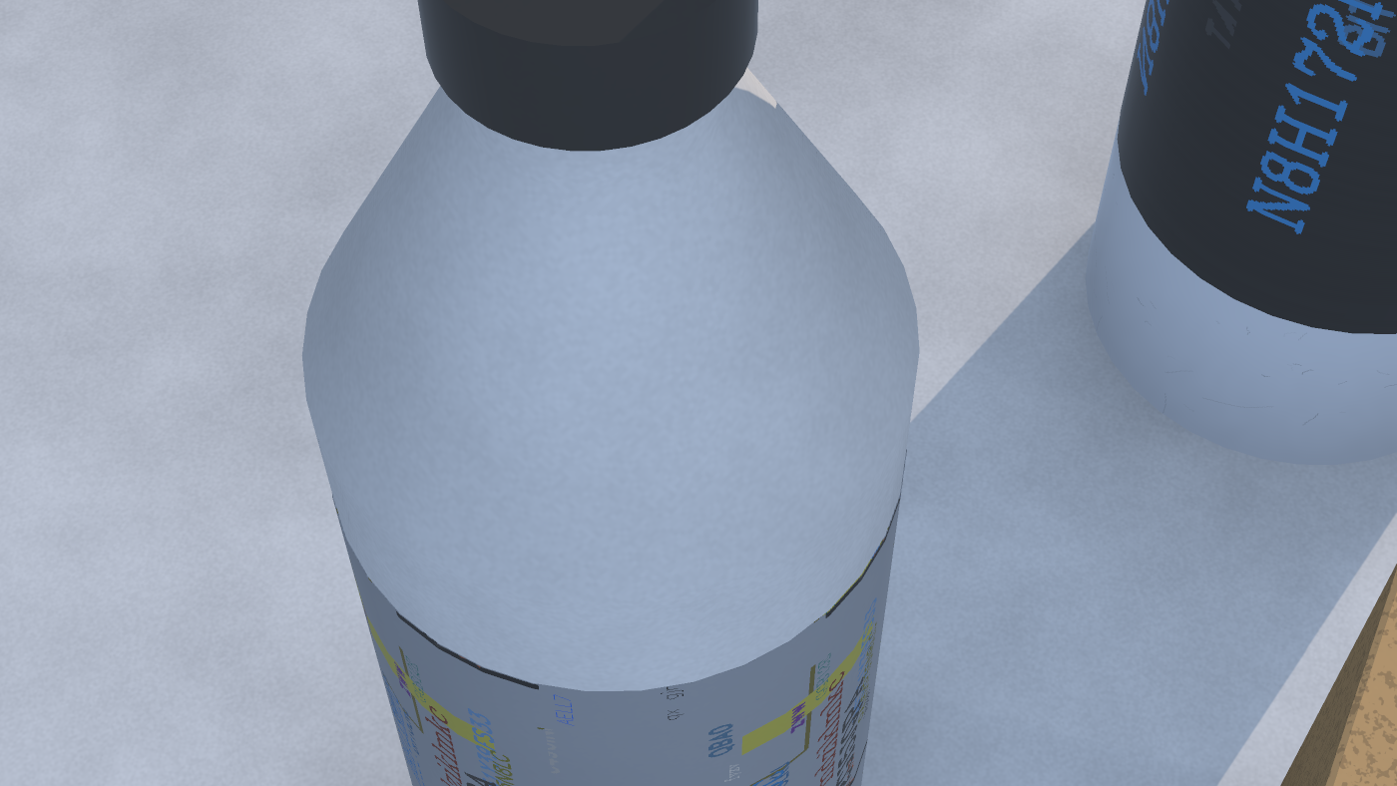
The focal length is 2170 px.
Compute the depth of the point at <1050, 508> in camera coordinates. Measure in centimetres. Answer in a sentence. Answer: The point at <1050, 508> sits about 38.2 cm away.
What is the distance between the camera and the point at <1166, 152> (centimetres)? Tell me briefly. Answer: Somewhere near 35.1 cm.
Which one is less deep in the scene, the point at <684, 362> or the point at <758, 59>? Tell me briefly. Answer: The point at <684, 362>, by the look of it.
